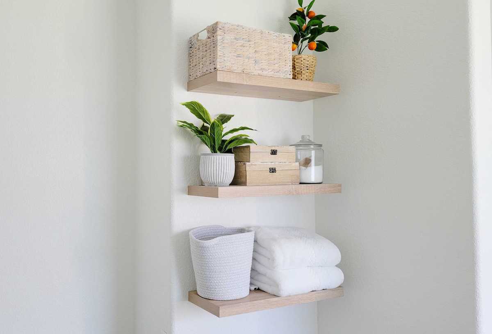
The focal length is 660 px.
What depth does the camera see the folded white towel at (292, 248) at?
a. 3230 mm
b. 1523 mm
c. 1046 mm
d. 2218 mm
d
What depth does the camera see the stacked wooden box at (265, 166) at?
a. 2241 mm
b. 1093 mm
a
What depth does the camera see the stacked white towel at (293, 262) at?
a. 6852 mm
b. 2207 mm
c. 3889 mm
b
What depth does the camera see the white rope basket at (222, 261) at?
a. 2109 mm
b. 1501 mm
a
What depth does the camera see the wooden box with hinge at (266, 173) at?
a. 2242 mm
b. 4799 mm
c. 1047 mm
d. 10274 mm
a
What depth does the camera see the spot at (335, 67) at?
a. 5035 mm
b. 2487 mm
b
